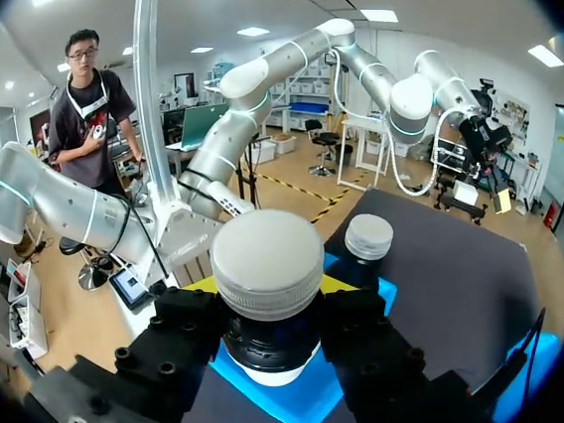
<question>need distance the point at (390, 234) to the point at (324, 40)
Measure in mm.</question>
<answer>Straight line: 613 millimeters.</answer>
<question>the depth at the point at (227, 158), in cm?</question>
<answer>The camera is 52.0 centimeters from the point at (227, 158).</answer>
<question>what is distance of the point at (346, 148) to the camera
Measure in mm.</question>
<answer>About 2659 millimeters from the camera.</answer>
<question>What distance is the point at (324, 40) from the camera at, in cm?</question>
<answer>Maybe 46.3 centimeters.</answer>
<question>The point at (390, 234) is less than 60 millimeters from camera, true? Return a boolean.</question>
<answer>false</answer>
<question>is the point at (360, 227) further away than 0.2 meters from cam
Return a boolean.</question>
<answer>false</answer>
